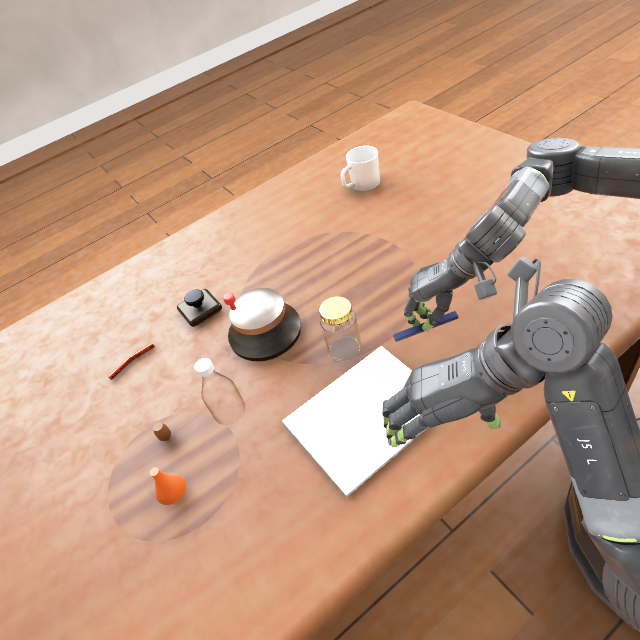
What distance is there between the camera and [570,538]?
132.9 centimetres

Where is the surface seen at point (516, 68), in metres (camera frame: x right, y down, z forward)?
(1.283, -1.642, 3.318)

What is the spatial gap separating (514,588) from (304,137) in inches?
106.87

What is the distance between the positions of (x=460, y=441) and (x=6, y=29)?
14.545 ft

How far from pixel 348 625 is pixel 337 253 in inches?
39.46

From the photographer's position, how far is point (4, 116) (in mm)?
3969

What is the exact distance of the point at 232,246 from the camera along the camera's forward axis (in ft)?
4.610

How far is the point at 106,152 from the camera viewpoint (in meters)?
3.605

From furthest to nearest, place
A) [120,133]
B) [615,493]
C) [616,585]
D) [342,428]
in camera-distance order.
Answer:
[120,133] → [342,428] → [616,585] → [615,493]

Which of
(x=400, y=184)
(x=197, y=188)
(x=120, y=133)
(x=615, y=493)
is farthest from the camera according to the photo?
(x=120, y=133)

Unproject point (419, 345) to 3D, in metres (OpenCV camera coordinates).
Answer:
(0.208, 0.053, 1.060)

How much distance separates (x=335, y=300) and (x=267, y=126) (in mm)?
2746

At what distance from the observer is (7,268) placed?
284.8 centimetres

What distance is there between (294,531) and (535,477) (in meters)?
0.997

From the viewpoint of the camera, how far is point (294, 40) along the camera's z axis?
4.398 metres

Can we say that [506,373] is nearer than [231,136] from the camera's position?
Yes

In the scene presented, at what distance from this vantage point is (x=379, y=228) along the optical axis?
1.340 meters

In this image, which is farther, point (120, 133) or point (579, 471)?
point (120, 133)

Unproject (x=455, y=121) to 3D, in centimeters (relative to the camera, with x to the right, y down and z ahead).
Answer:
(43.4, -63.6, 162.9)

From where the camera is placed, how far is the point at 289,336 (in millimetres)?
1116

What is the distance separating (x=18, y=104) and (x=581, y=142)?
13.217ft

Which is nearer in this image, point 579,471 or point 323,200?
point 579,471

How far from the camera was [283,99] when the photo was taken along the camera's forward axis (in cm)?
365.1
